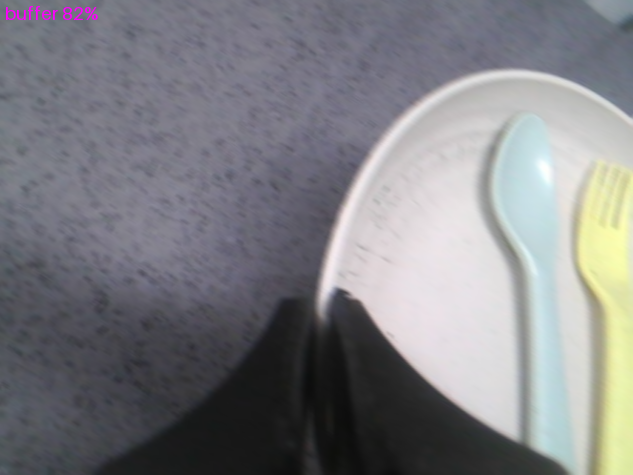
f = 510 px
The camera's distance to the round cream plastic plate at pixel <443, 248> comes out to 18 cm.
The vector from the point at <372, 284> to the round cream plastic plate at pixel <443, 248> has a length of 3 cm.
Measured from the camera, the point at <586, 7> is 48 cm away.
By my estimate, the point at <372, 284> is 16 cm from the camera.
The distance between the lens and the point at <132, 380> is 20 cm.
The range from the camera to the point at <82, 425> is 19 cm.
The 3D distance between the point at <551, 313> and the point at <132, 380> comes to 16 cm.
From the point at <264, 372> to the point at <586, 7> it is 53 cm.
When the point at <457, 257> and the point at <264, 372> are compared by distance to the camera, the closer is the point at <264, 372>.
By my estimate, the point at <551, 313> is 19 cm from the camera.
